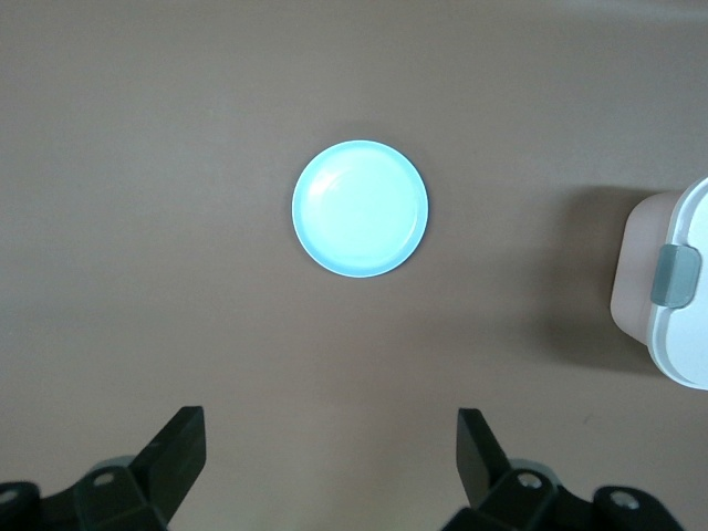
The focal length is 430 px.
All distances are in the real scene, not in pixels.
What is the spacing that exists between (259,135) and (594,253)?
0.495 m

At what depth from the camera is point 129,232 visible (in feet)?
2.048

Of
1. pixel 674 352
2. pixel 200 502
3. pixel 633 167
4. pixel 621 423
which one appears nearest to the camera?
pixel 674 352

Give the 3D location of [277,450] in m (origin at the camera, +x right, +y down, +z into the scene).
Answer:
(-0.124, 0.278, 0.659)

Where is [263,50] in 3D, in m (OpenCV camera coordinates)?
(-0.128, -0.300, 0.580)

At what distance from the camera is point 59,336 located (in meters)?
0.651

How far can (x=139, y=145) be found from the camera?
60.7cm

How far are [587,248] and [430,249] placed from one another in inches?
8.57

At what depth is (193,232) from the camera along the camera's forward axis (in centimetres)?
62.0

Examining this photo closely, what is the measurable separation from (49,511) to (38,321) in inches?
27.13

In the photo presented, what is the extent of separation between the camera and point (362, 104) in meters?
0.584

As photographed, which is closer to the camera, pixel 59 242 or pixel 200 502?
pixel 59 242

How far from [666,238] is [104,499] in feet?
1.751

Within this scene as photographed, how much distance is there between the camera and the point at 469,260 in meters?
0.605

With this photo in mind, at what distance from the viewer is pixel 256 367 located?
0.642 meters

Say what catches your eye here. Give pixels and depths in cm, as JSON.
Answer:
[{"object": "empty blue plate", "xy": [360, 208], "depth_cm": 59.5}, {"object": "box", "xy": [675, 289], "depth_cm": 43.9}]

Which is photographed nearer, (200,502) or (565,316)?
(565,316)

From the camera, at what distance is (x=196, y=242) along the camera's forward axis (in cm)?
62.1
